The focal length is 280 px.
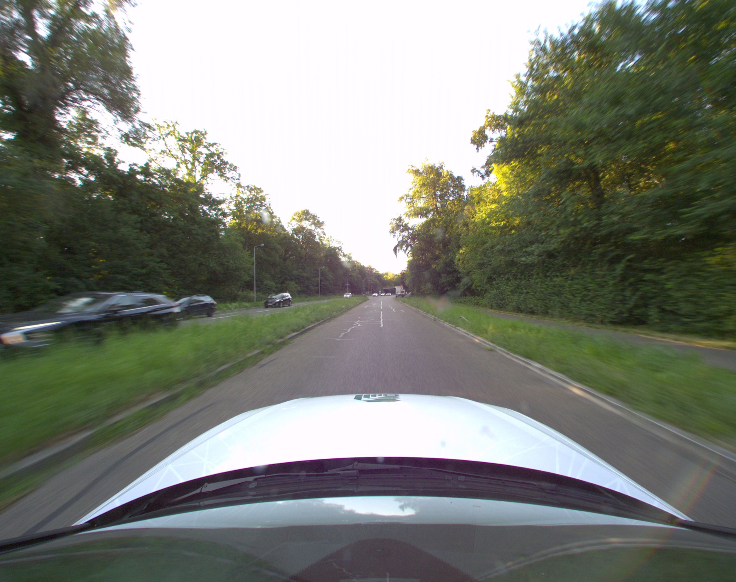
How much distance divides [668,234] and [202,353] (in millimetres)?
11936

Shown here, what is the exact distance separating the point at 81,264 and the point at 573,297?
28.5 meters

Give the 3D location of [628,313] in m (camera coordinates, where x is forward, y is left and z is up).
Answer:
(9.69, -8.98, -0.84)

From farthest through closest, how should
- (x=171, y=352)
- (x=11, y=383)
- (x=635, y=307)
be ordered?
1. (x=635, y=307)
2. (x=171, y=352)
3. (x=11, y=383)

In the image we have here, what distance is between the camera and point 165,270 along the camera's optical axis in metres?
22.6

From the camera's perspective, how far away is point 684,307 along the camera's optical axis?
7.86 m

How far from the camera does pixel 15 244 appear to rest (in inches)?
520

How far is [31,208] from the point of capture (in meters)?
13.3

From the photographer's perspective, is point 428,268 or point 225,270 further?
point 428,268

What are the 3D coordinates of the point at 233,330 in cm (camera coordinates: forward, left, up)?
(724, 367, -107)

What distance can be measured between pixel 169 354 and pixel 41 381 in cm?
156

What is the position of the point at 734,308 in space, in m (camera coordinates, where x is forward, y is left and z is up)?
(6.67, -8.75, -0.45)

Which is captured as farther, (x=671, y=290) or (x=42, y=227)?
(x=42, y=227)

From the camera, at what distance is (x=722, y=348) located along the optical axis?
6.33 m

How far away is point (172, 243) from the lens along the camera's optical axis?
25.2m

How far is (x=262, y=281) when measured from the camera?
49.5 meters

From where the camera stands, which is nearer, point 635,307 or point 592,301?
point 635,307

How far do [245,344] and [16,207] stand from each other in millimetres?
14814

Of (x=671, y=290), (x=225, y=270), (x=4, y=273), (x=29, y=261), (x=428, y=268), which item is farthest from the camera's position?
(x=428, y=268)

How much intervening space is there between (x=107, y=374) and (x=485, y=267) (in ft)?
69.9

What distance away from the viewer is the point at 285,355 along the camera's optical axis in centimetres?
677

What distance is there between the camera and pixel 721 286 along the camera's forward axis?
23.1ft

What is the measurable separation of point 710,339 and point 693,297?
1210 mm
